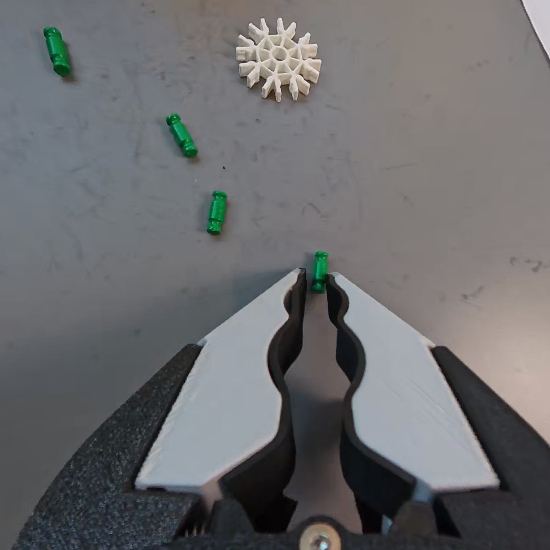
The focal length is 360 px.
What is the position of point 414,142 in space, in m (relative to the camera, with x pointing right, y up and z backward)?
(0.070, 0.063, -0.177)

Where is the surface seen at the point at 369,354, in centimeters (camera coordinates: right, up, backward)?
(2.5, -2.1, -9.0)

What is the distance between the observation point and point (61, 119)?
6.64 inches

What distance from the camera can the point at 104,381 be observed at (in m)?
0.142

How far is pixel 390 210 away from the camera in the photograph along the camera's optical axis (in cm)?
16.7

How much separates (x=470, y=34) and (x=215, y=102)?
0.142 meters

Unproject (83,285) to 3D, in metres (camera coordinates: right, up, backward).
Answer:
(-0.072, -0.006, -0.151)

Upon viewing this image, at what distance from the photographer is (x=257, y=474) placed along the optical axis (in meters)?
0.065

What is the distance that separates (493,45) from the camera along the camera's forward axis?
7.70 inches

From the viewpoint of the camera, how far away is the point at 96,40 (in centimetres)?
17.9

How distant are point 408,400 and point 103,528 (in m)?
0.061

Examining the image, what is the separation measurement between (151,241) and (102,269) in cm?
2.1

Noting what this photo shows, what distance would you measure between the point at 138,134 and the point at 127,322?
0.264ft

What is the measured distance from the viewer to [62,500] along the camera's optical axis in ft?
0.204

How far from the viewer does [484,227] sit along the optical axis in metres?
0.168

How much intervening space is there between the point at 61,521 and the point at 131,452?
1.4 cm

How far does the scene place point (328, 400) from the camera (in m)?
0.143

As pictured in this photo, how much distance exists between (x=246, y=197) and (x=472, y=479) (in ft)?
0.446
